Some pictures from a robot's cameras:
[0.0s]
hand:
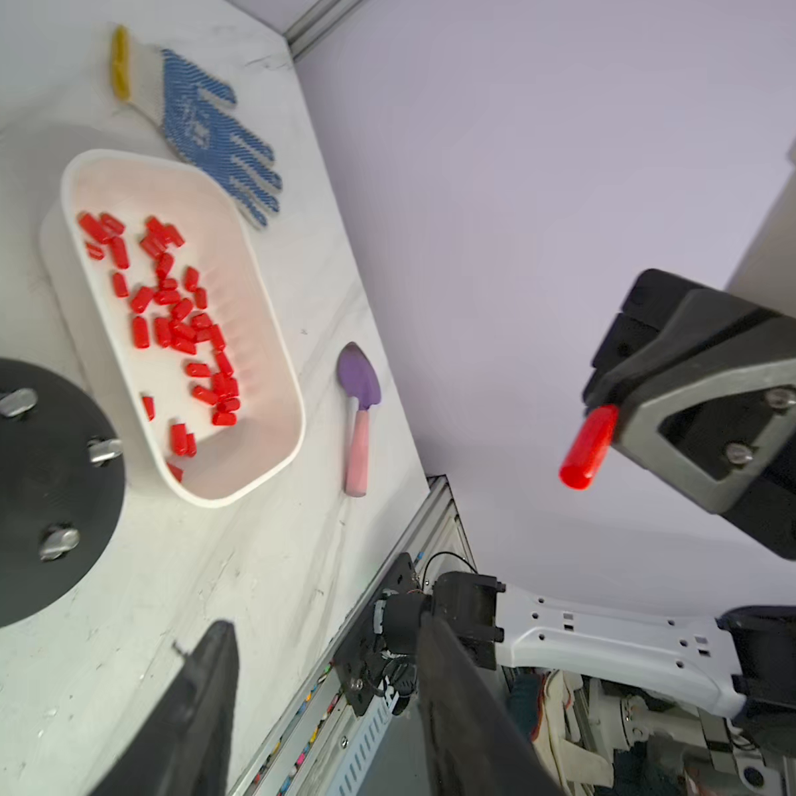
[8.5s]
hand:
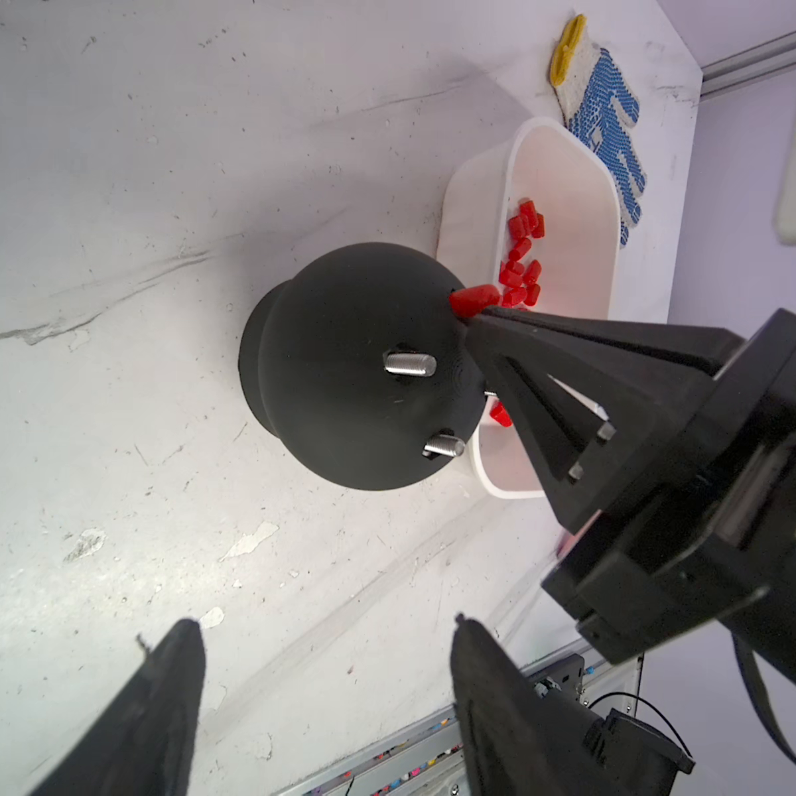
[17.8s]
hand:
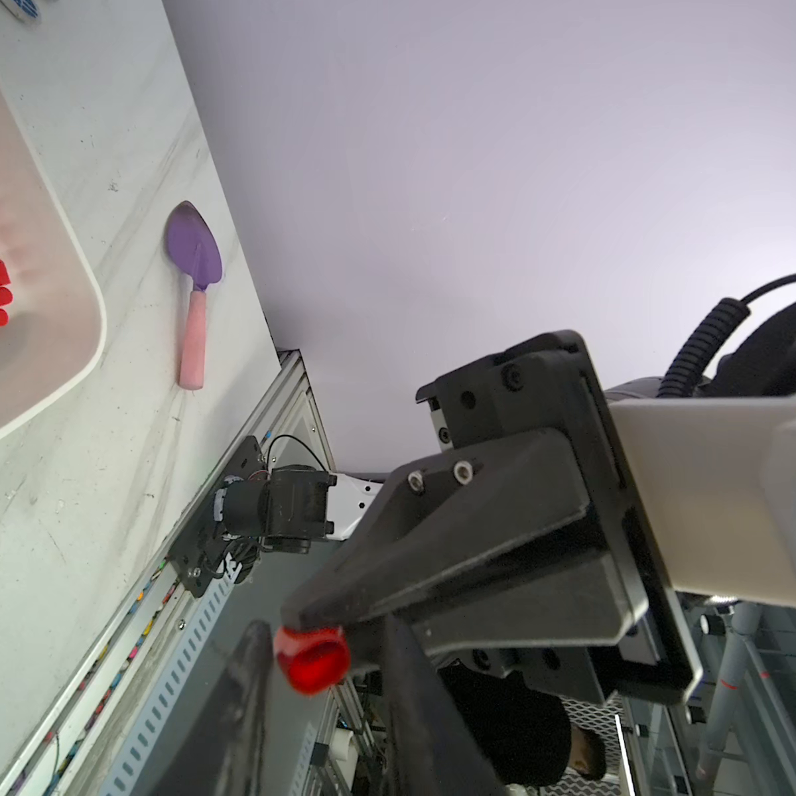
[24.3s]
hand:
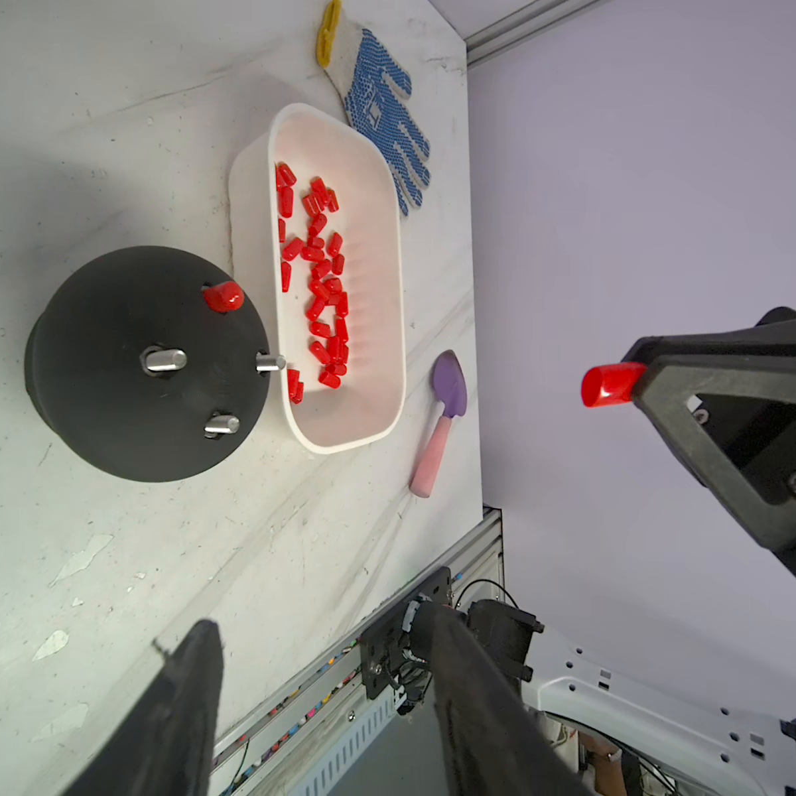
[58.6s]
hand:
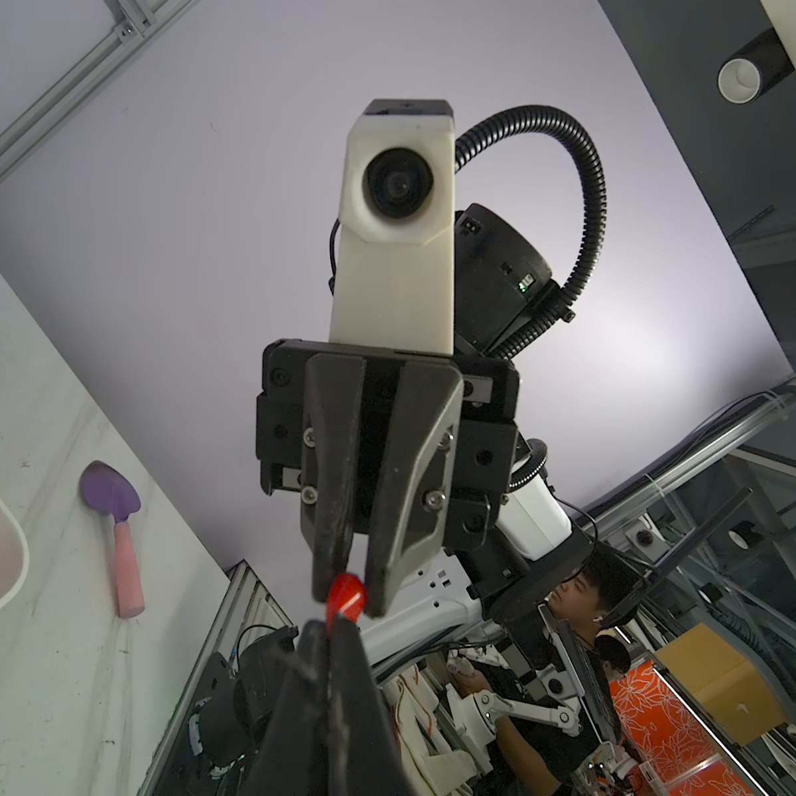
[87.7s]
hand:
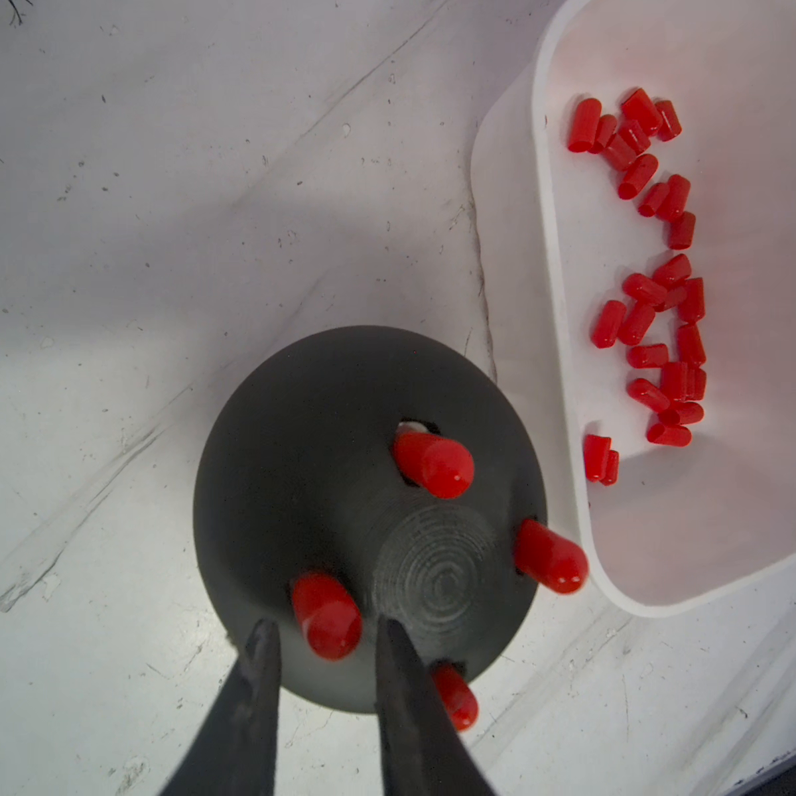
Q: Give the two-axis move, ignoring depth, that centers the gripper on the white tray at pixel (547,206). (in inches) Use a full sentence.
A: The in-plane displacement between the gripper axis and the white tray at pixel (547,206) amounts to 3.1in right and 2.8in up.
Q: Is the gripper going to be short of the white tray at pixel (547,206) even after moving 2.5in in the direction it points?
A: Yes.
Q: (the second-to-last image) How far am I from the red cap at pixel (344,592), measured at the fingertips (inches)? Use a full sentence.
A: Measured at the fingertips, my distance to the red cap at pixel (344,592) is 0.4in.
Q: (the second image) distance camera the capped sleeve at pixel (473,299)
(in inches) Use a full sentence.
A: The capped sleeve at pixel (473,299) appears at a camera distance of 7.3in.
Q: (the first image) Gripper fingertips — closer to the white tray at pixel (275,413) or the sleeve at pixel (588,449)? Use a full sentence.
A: Checking the white tray at pixel (275,413) against the sleeve at pixel (588,449), the one nearer my gripper is the sleeve.
